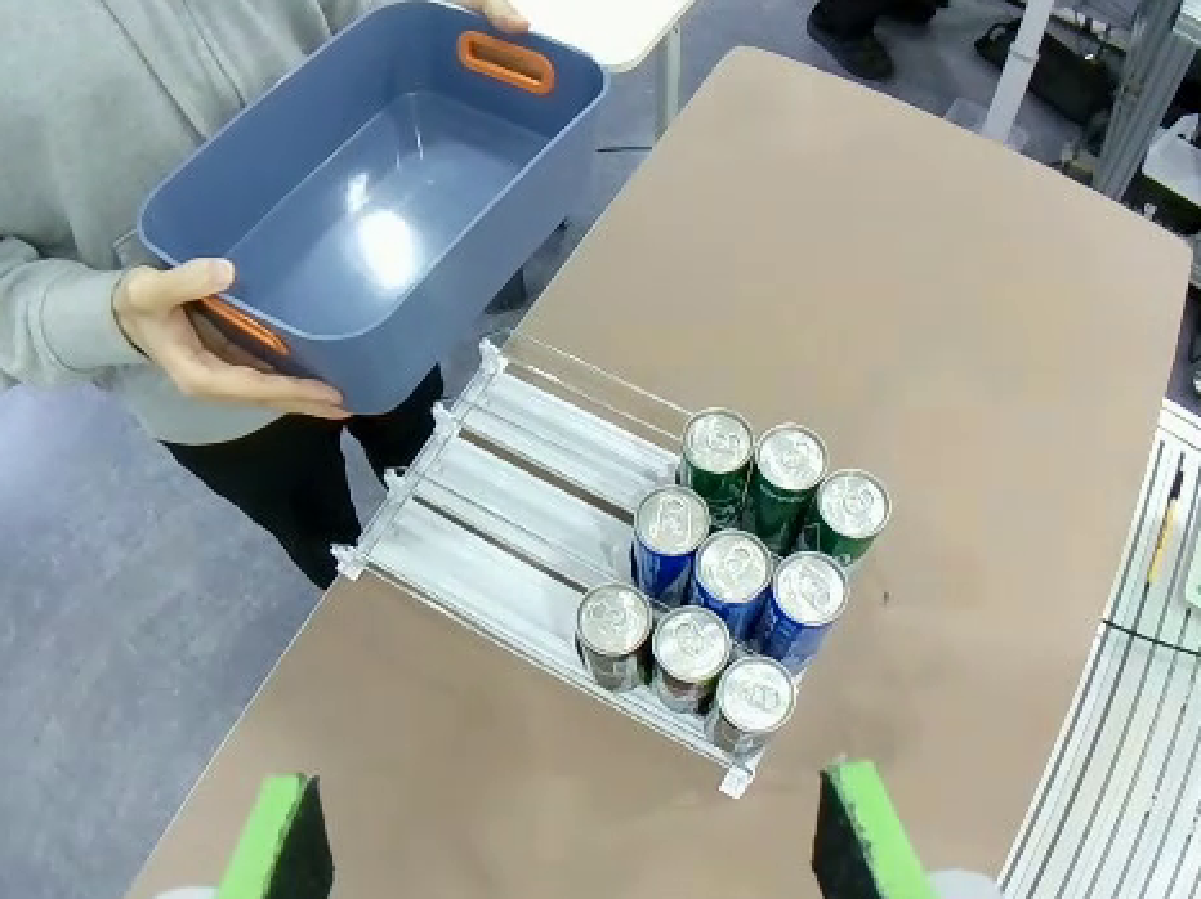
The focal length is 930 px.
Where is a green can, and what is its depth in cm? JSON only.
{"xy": [789, 457], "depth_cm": 63.4}
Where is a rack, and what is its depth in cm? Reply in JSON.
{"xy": [509, 516], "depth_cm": 77.8}
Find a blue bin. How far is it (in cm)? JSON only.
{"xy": [400, 173], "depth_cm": 64.8}
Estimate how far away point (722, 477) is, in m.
0.64
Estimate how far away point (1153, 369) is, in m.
0.81
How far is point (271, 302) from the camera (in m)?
0.60
